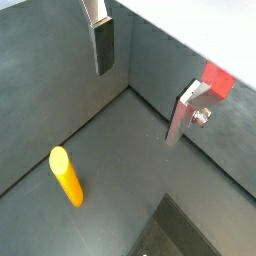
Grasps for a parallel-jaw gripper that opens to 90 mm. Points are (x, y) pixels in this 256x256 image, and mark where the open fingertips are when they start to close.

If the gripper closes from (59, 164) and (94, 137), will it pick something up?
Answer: No

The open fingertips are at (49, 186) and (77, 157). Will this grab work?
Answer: Yes

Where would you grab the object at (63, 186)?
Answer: [[51, 185], [79, 161]]

